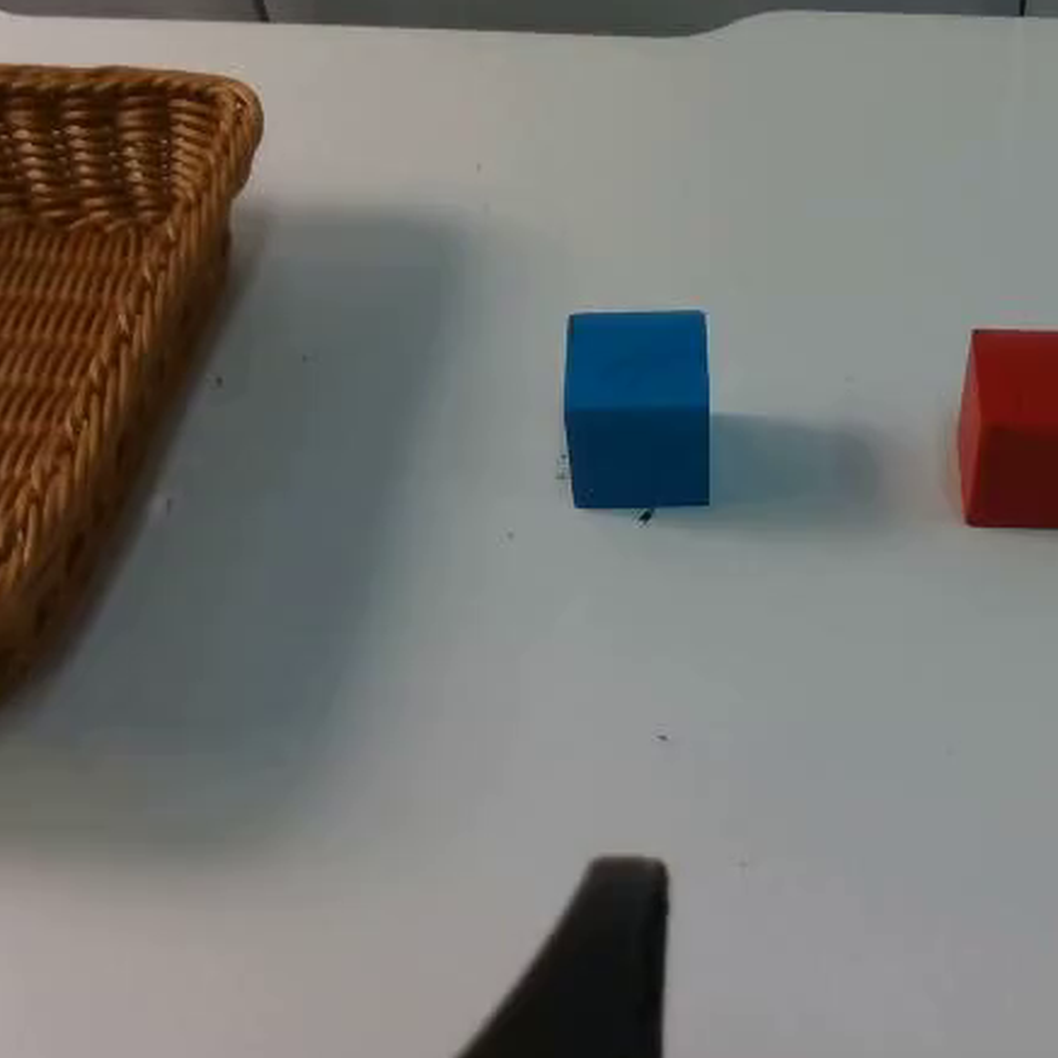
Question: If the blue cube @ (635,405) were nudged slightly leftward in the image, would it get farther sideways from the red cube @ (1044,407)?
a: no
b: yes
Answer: b

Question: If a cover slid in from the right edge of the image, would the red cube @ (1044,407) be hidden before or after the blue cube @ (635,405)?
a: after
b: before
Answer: b

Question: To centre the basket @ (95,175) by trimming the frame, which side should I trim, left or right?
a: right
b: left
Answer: a

